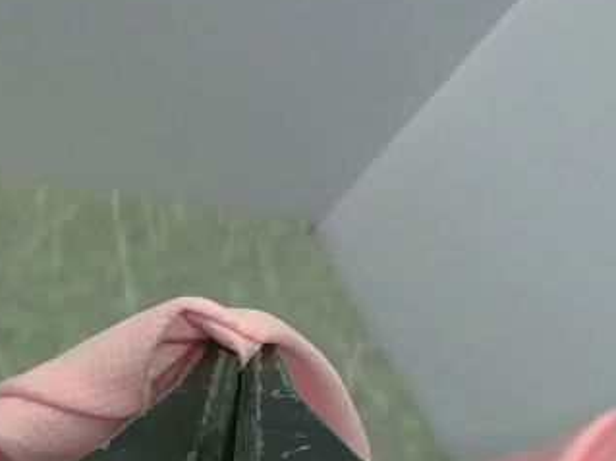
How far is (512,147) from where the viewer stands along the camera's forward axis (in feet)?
3.050

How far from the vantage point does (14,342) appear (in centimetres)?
61.9

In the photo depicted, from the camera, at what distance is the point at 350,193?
1.092 m

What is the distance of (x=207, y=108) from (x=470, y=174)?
34.7cm

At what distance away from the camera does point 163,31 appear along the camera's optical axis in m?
0.720

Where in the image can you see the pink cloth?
[78, 386]

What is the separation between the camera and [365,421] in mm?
851

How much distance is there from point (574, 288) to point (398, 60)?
1.104ft

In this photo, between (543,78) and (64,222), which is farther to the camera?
(543,78)

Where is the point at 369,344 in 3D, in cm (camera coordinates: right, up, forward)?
(7.9, -14.7, 97.7)

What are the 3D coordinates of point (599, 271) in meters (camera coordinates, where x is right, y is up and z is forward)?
(0.322, -0.045, 0.847)

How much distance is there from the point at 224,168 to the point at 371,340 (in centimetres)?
29.3

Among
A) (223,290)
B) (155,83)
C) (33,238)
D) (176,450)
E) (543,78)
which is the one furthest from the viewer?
(543,78)

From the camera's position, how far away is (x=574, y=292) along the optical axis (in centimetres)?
86.3

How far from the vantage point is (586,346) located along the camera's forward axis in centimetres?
84.8

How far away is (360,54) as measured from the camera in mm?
882

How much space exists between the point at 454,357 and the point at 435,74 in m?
0.360

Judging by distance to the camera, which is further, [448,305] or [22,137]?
[448,305]
